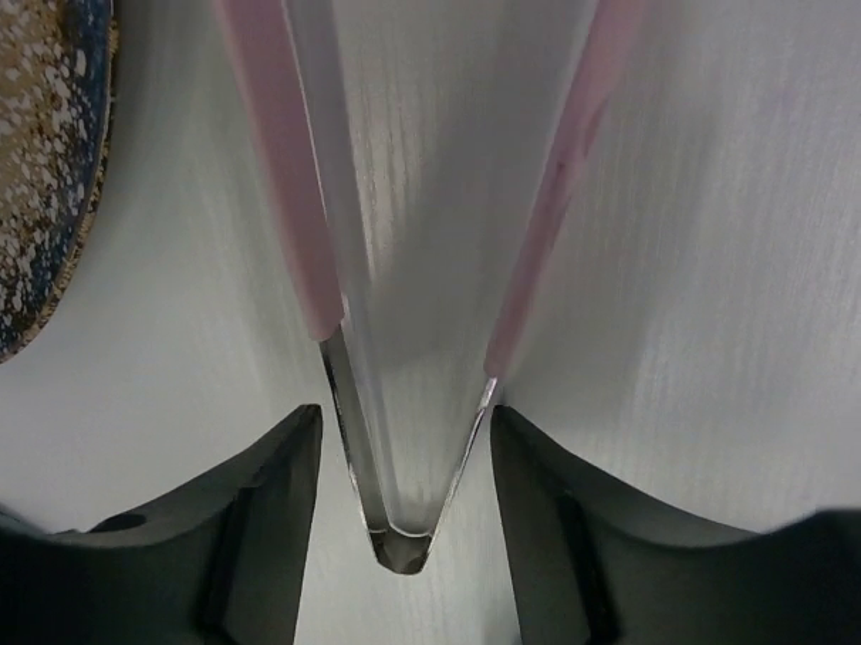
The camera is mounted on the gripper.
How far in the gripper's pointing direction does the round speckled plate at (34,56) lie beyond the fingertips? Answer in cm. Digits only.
4.4
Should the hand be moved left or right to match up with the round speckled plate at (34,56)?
left
